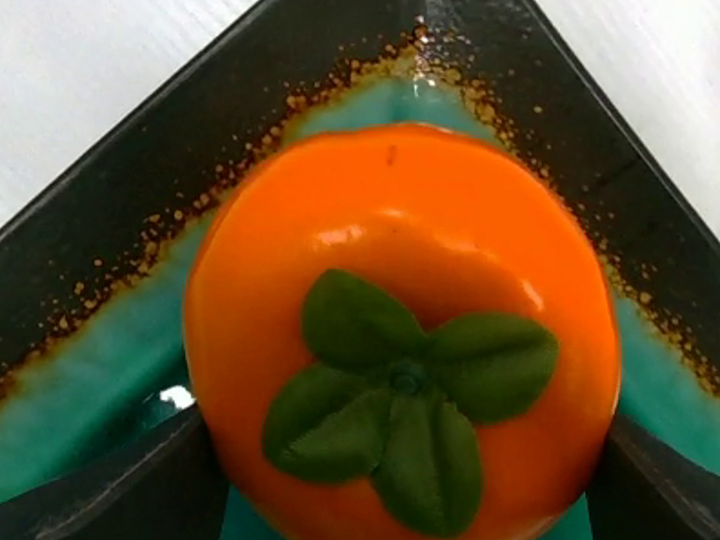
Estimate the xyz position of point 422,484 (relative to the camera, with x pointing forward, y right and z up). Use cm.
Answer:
(11.0, 1.0, -3.4)

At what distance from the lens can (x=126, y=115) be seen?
159mm

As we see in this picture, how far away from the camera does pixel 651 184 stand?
16.5cm

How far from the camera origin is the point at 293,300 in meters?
0.113

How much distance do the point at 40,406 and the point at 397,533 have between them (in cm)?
9.4

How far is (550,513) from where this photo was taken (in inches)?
4.67

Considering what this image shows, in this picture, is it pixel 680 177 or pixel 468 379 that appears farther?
pixel 680 177

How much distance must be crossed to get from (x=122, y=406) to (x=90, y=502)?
0.079 m

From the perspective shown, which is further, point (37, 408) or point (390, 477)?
point (37, 408)

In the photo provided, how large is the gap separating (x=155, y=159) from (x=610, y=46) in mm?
115

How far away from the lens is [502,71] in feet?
0.536

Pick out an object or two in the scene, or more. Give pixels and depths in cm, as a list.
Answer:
- orange fruit (402, 346): 11.0 cm

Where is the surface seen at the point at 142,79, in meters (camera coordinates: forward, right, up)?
(0.176, -0.050, 0.044)

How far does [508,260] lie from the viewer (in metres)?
0.109

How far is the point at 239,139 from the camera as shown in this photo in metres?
0.162

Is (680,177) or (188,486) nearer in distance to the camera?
(188,486)

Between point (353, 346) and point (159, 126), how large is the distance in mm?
75

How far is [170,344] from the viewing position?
16.9cm
